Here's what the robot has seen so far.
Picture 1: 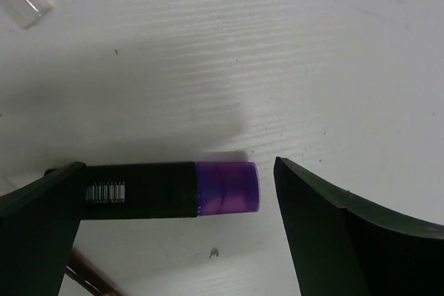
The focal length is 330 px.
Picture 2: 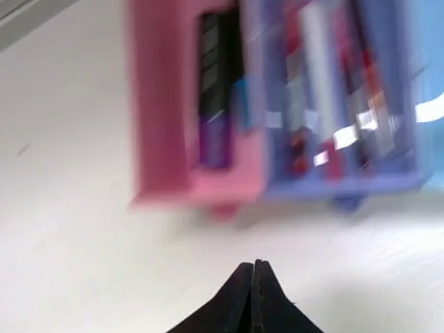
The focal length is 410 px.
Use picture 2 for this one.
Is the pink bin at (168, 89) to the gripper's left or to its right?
Left

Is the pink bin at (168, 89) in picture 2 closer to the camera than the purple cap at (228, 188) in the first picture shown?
No

